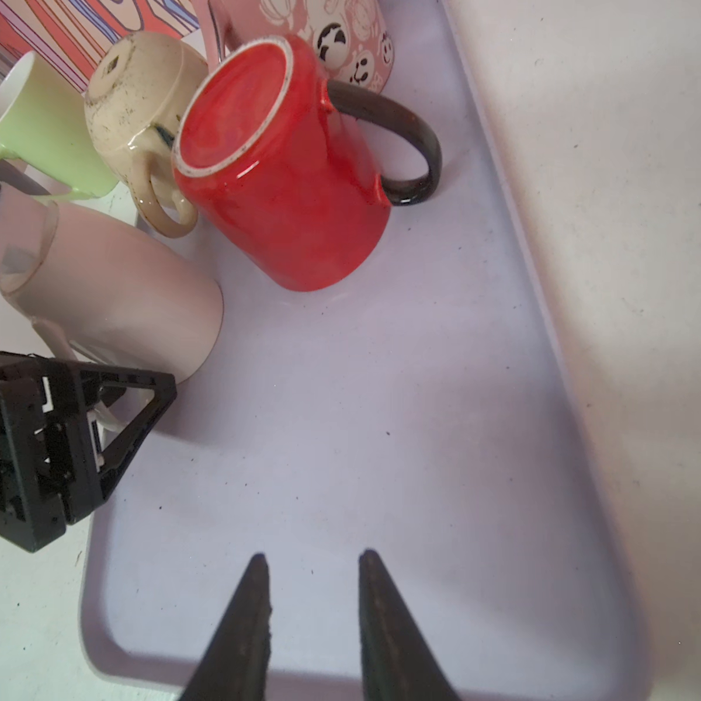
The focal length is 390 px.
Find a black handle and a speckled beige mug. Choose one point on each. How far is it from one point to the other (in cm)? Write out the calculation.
Black handle: at (358, 103), depth ≈ 16.0 cm
Speckled beige mug: at (148, 76), depth ≈ 24.6 cm
Gap across the image ≈ 13.7 cm
Depth gap = 24.6 - 16.0 = 8.6 cm
Distance = sqrt(gap across the image^2 + depth gap^2) = sqrt(13.7^2 + 8.6^2) = 16.2 cm
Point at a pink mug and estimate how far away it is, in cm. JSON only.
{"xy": [343, 27], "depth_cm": 21.2}
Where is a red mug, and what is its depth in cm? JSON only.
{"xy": [277, 171], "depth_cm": 16.0}
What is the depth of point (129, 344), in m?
0.23
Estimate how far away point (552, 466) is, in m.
0.14
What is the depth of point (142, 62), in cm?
24.6
